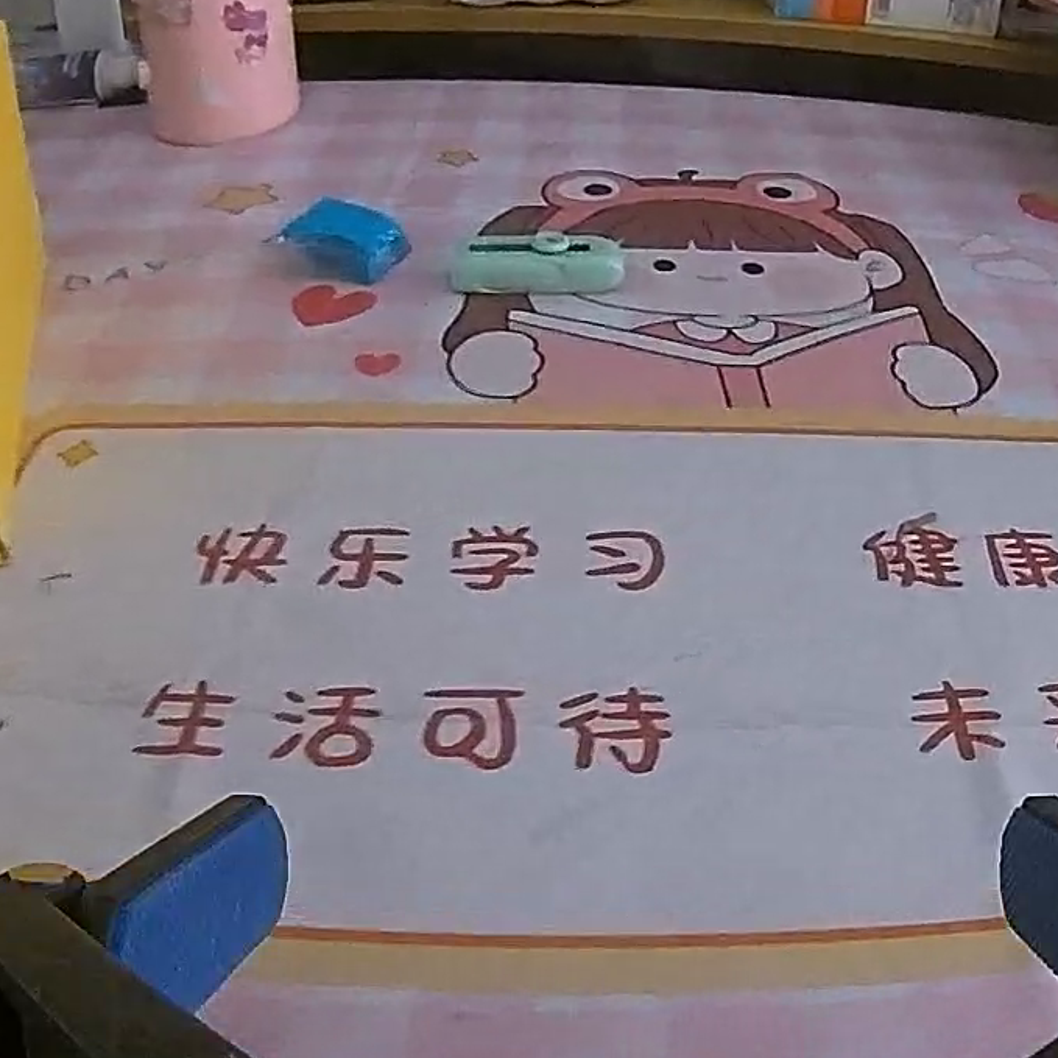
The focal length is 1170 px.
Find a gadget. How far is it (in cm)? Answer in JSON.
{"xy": [536, 262], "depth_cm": 44.8}
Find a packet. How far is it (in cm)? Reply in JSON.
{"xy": [342, 239], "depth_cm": 44.5}
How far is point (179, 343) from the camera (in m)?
0.419
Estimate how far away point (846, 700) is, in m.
0.298
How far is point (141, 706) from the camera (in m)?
0.281
